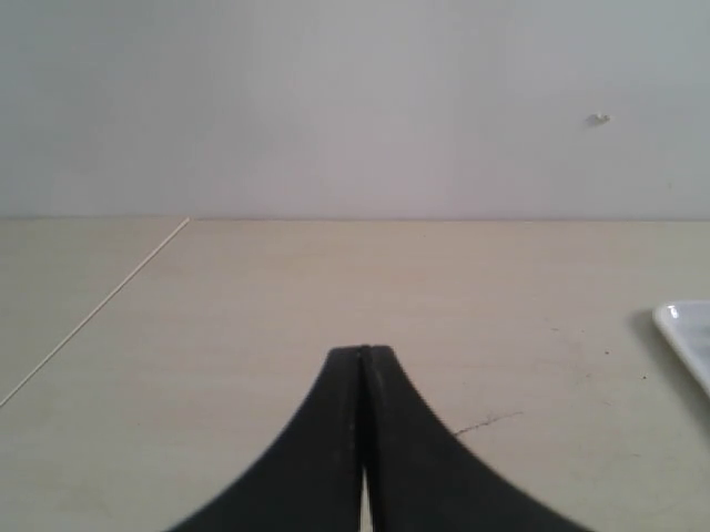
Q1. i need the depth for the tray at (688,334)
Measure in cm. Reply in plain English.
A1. The depth of the tray at (688,334) is 45.5 centimeters.

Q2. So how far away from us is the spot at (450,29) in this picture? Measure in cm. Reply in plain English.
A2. From where the picture was taken, the spot at (450,29) is about 58.8 centimeters away.

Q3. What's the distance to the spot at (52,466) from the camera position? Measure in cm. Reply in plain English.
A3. The distance from the camera to the spot at (52,466) is 37.9 centimeters.

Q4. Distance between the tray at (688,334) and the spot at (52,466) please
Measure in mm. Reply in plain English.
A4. A string stretched from the tray at (688,334) to the spot at (52,466) would measure 495 millimeters.

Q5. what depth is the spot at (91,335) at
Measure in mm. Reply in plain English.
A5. Relative to the camera, the spot at (91,335) sits at a depth of 519 millimeters.

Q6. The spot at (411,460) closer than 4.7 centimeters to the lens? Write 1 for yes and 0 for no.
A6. 0

